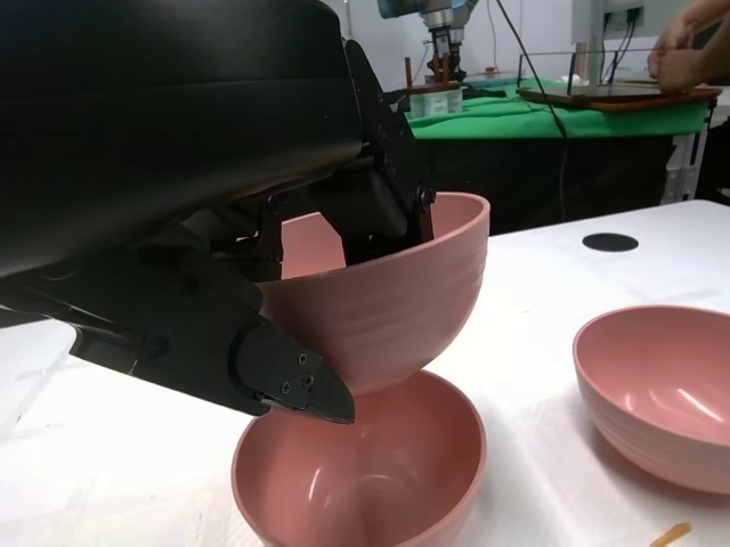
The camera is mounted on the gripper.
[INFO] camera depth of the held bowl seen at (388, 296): 0.128 m.
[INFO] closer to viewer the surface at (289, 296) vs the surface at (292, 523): The surface at (289, 296).
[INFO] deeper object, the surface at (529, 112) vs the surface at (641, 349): The surface at (529, 112).
